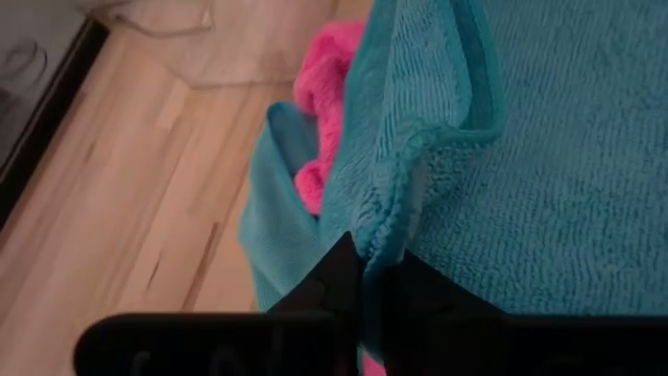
sensor-to-surface at <37, 142> distance: 33 centimeters
point-to-point distance the surface at <291, 298>–the surface at <37, 142>: 39 centimeters
est. distance the surface at <479, 305> to the surface at <81, 241>: 31 centimeters
depth of the surface at <194, 106>: 29 centimeters
larger camera distance the surface at <479, 305> or the surface at <81, 241>: The surface at <81, 241>
the surface at <248, 25> camera depth: 31 centimeters
